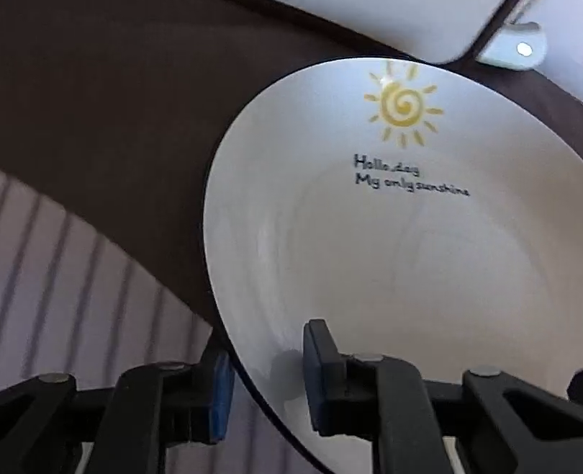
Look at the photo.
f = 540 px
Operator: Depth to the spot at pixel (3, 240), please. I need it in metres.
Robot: Around 0.158 metres
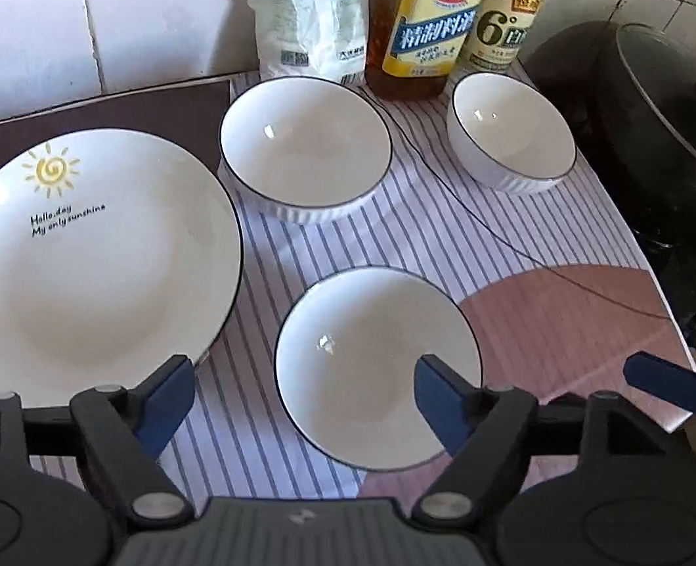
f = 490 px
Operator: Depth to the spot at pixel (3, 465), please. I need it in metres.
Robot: Around 0.060 metres
